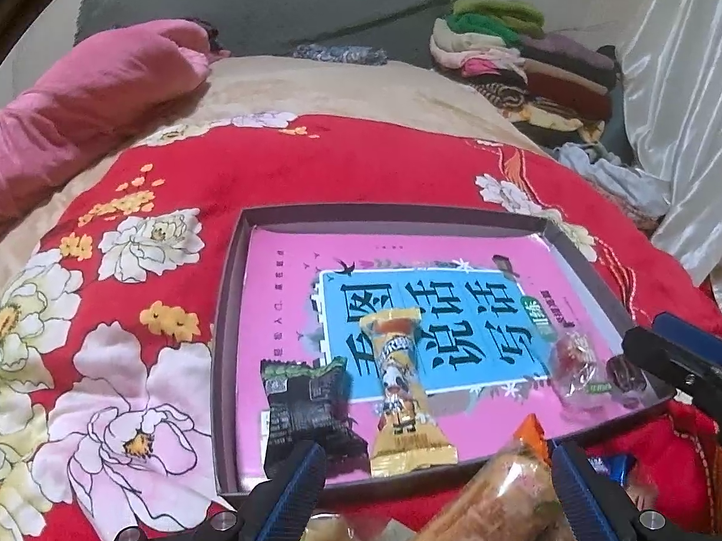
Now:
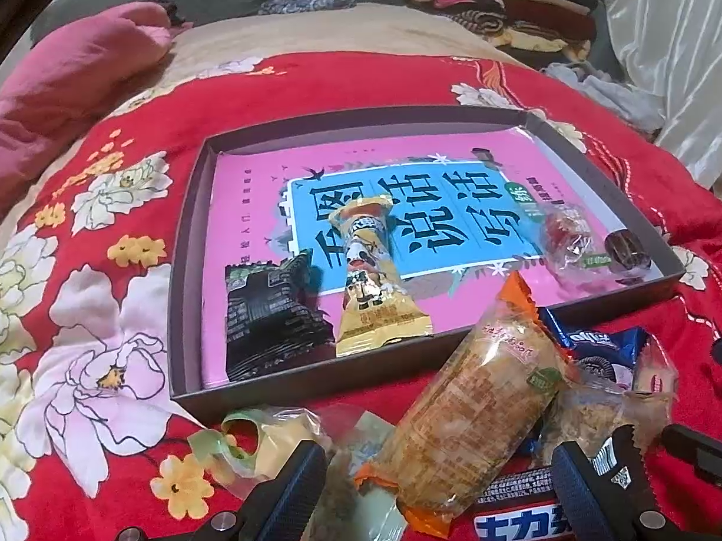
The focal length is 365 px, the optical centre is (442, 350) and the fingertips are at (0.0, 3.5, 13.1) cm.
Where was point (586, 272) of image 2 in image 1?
[588, 397]
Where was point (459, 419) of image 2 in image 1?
[475, 536]
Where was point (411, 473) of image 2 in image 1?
out of view
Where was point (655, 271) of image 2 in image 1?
[649, 391]
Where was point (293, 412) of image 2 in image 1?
[329, 517]
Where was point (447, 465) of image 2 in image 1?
out of view
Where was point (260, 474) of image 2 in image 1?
out of view
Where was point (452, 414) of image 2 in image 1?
[469, 532]
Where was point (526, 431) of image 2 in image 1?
out of view
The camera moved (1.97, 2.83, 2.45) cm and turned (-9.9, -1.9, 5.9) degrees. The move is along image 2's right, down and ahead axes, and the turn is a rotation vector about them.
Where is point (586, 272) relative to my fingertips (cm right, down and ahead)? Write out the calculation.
Same point in image 1: (588, 397)
Lens distortion: too large to triangulate
Depth: about 19.9 cm
Right of the camera: about 8.5 cm
Down from the camera: about -4.6 cm
From the fingertips = (right, down, depth) - fingertips = (8.5, -4.6, 19.9) - (0.0, 3.5, 13.1) = (8.5, -8.1, 6.8) cm
Would closing now pinch that exact spot? no
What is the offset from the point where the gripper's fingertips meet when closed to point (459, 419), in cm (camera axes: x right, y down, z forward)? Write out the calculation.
Same point in image 1: (475, 536)
Lens distortion: too large to triangulate
Depth: about 12.8 cm
Right of the camera = (x - centre x) * depth / focal length = (459 - 442) * 12.8 / 365 = 0.6 cm
Down from the camera = (y - centre y) * depth / focal length = (419 - 350) * 12.8 / 365 = 2.4 cm
From the fingertips = (right, down, depth) - fingertips = (0.6, 2.4, 12.8) - (0.0, 3.5, 13.1) = (0.6, -1.1, -0.3) cm
Would closing now pinch that exact spot? maybe
